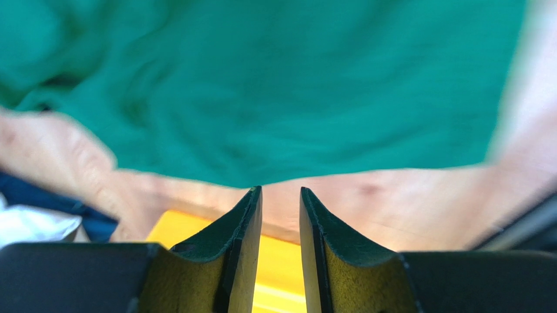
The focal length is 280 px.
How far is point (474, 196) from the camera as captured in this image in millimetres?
225

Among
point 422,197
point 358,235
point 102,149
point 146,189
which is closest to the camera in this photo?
point 358,235

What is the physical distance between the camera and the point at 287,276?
0.925ft

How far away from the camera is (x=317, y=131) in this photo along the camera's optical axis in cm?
20.2

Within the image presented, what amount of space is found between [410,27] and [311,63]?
5.6 centimetres

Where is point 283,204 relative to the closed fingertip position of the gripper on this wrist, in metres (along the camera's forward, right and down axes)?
(0.126, 0.002, 0.025)

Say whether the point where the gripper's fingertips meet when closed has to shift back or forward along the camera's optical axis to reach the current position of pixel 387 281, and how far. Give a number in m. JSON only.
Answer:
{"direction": "back", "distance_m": 0.114}

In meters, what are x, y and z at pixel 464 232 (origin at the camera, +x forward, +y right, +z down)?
(0.258, 0.168, 0.067)

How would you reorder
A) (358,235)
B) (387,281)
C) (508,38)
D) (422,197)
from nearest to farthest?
(387,281)
(358,235)
(508,38)
(422,197)

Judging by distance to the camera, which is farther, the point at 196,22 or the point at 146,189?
the point at 146,189

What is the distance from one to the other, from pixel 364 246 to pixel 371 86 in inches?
4.84

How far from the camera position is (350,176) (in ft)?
0.768

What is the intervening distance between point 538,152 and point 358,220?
0.144 m

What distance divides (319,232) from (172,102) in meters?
0.153

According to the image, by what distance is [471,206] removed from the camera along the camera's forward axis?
234 millimetres

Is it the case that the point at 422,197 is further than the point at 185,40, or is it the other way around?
the point at 422,197

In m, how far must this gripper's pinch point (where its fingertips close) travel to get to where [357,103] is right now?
0.081

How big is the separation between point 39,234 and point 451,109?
15.62 inches

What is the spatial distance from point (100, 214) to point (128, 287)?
1.258 feet

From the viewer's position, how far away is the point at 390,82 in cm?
17.1

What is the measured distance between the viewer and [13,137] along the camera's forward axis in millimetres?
276

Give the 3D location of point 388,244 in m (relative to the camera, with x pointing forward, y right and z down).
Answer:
(0.292, 0.110, 0.088)

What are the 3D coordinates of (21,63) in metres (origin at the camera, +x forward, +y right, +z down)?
(0.175, -0.164, -0.060)

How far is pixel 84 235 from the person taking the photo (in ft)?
1.075

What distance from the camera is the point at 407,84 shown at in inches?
6.72

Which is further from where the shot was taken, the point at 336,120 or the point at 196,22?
the point at 336,120

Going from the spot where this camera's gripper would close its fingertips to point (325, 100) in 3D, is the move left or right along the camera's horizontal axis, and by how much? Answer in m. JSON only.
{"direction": "right", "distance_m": 0.029}
